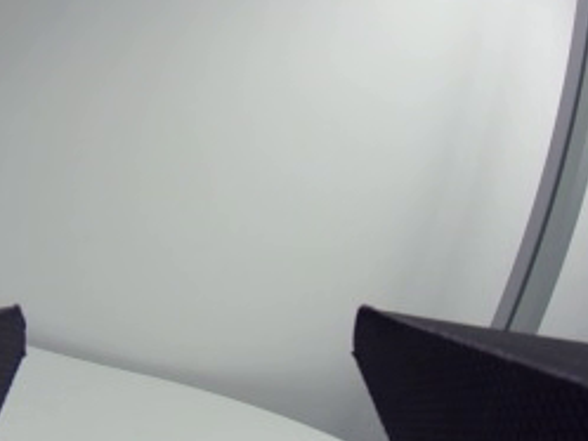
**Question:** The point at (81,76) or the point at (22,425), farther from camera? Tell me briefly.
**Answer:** The point at (81,76) sits farther back.

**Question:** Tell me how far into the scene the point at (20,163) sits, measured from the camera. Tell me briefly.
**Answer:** About 673 mm from the camera.

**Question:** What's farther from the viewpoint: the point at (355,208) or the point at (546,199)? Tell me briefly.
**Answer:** The point at (355,208) is more distant.

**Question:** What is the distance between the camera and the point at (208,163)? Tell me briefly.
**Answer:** 756 mm or so.

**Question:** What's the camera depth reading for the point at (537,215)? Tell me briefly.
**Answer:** 693 mm or so.

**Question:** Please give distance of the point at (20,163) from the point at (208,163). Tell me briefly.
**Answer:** 270 mm

